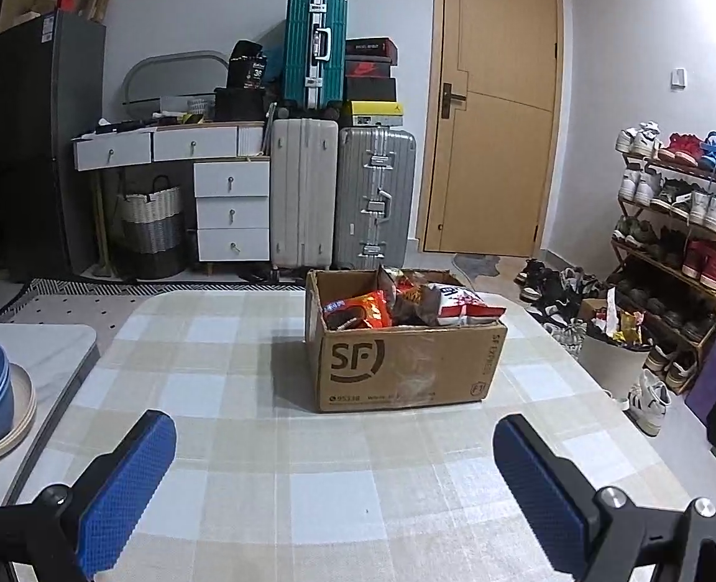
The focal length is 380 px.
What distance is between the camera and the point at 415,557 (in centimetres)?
27.5

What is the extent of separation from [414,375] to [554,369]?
0.941 ft

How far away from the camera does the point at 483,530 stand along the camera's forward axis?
0.302m

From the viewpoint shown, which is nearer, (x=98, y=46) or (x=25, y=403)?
(x=25, y=403)

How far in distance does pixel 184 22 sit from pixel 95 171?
42.29 inches

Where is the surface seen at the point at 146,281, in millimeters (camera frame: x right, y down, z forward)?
(-1217, -66, 1972)

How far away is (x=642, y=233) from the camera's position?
166.6 centimetres

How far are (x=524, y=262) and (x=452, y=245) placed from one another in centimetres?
62.9

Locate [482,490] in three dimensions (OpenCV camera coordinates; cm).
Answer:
(13.5, 20.8, 34.9)

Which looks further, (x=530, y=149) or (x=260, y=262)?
(x=530, y=149)

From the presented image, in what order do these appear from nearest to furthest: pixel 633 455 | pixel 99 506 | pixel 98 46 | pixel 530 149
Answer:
1. pixel 99 506
2. pixel 633 455
3. pixel 98 46
4. pixel 530 149

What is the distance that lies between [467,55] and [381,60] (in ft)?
2.851

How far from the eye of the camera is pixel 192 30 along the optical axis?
1.776 metres

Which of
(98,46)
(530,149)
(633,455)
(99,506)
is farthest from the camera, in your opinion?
(530,149)

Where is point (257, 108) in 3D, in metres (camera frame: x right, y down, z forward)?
(-0.506, -0.943, 1.757)

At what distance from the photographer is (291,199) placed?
193.1 cm

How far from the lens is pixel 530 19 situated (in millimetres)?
2154

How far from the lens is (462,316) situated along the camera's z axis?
17.27 inches

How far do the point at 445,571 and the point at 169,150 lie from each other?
78.28 inches

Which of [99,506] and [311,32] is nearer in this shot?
[99,506]

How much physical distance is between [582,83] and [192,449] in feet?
10.938

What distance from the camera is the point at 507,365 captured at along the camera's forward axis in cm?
57.2

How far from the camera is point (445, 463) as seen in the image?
15.09 inches
